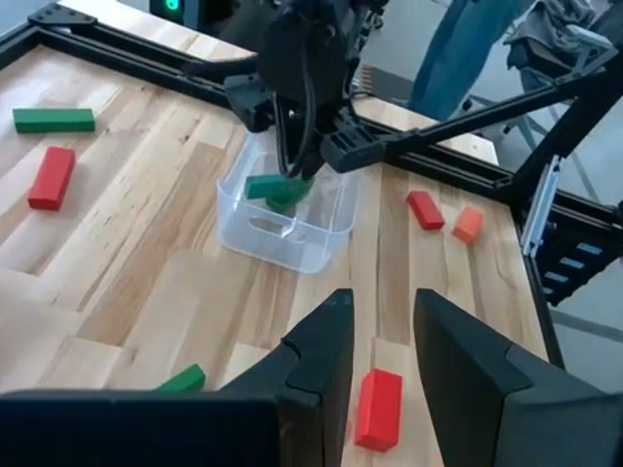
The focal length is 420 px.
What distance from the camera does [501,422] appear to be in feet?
0.188

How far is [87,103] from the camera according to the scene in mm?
547

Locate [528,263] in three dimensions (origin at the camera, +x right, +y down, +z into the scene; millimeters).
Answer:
(314, 44, 577)

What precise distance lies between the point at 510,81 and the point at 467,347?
3.061 metres

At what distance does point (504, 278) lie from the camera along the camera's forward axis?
1.785 feet

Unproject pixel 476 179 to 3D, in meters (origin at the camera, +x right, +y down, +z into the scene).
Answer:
(0.266, -0.087, 0.652)

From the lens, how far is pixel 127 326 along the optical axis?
37.6 cm

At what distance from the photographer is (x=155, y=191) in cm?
48.3

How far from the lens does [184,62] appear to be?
2.088 feet

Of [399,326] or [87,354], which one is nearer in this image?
[87,354]

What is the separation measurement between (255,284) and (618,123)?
3.894 m

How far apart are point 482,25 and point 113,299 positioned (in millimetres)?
1819

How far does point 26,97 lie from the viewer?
524 millimetres

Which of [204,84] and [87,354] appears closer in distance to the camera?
[87,354]

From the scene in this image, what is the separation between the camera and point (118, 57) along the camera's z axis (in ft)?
1.963

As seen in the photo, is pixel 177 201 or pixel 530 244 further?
pixel 530 244

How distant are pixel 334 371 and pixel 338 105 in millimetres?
332

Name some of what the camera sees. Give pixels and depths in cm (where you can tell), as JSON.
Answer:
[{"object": "clear tray", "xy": [287, 219]}, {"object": "wooden table", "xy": [129, 260], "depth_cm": 41.9}, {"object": "red block", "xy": [378, 406], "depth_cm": 35.5}, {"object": "green block", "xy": [278, 188]}]
